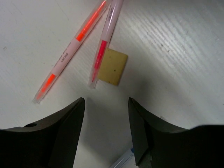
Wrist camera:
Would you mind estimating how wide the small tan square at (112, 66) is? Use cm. I'd estimate 2 centimetres.
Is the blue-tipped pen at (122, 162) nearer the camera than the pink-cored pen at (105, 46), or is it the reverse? Looks like the pink-cored pen.
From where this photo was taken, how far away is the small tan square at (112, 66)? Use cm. About 13 centimetres.
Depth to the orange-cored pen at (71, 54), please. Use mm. Somewhere near 151 millimetres.
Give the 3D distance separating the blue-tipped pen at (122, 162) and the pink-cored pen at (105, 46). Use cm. Straight line: 14 centimetres.
